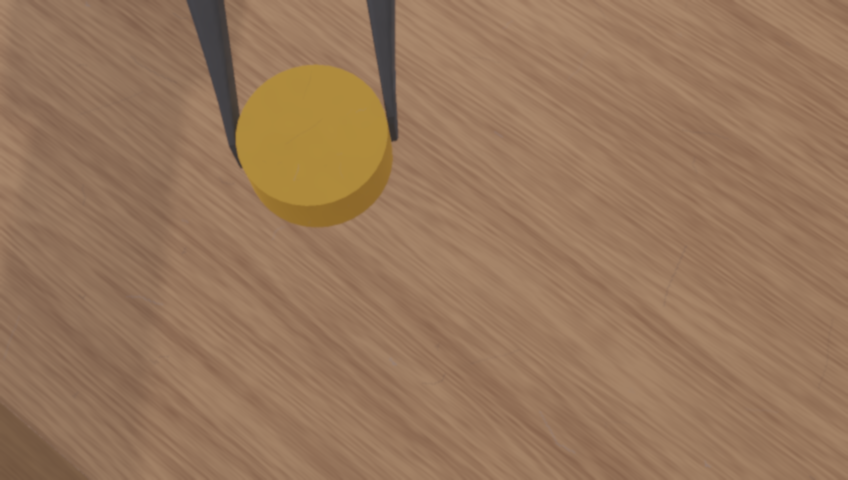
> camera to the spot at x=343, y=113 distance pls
40.4cm
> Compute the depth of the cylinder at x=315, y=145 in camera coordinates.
40.1cm
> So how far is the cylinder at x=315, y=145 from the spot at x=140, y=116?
28.8cm
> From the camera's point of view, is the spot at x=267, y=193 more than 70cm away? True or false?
false
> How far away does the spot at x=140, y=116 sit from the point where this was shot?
66.5cm
